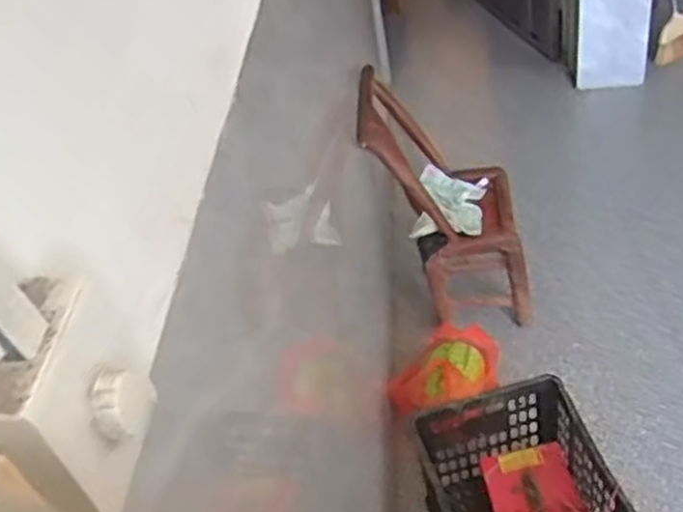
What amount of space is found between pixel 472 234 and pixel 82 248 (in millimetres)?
1625

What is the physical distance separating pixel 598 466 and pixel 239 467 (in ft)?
2.645

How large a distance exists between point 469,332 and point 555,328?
0.303 m

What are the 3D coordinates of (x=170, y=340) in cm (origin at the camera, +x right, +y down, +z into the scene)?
(-35.6, 18.7, 169.3)

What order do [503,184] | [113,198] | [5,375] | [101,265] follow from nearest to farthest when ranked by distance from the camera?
[5,375], [101,265], [113,198], [503,184]

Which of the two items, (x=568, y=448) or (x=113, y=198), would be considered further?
(x=568, y=448)

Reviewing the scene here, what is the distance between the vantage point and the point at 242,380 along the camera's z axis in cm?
175.1

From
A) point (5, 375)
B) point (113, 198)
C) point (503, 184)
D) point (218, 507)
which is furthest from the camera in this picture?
point (503, 184)

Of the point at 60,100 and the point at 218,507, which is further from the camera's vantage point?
the point at 218,507

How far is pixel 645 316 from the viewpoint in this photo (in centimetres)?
213.6

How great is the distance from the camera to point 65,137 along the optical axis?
56.8 cm

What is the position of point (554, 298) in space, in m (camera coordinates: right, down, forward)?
(0.629, 0.124, 2.207)

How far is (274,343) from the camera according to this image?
71.36 inches

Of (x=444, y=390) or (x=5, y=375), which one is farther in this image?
(x=444, y=390)

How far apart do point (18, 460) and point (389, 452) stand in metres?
1.529

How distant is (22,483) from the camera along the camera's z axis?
0.286 meters

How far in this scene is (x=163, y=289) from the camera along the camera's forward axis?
51.9 cm

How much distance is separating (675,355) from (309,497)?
3.501 feet

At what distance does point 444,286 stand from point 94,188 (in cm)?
166.7

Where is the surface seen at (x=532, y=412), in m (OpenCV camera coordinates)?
(0.432, 0.354, 1.669)

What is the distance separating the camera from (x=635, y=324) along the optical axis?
2.113m

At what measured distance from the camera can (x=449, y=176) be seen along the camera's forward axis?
7.412 feet

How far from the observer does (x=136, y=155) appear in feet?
1.944
